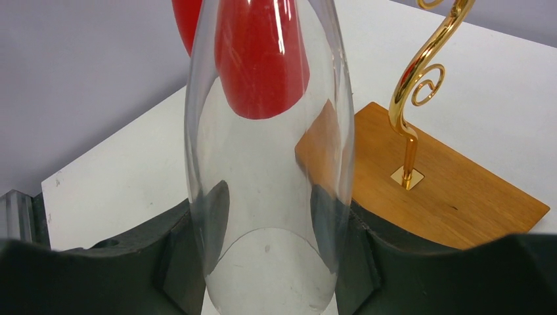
deeper of the point at (61,129) and the point at (368,163):
The point at (61,129)
the point at (351,29) depth (from camera):
51.9 centimeters
3D distance between the point at (61,129) and the point at (381,192):
51.3 centimeters
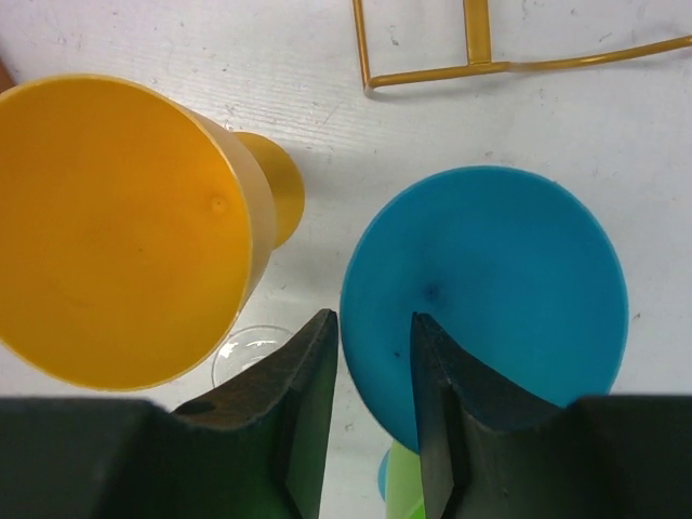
deeper of the point at (332,382) and the point at (77,173):
The point at (77,173)
the point at (294,340) depth (from camera):
11.5 centimeters
3D distance between the point at (294,340) and the point at (385,132):
19.6 centimeters
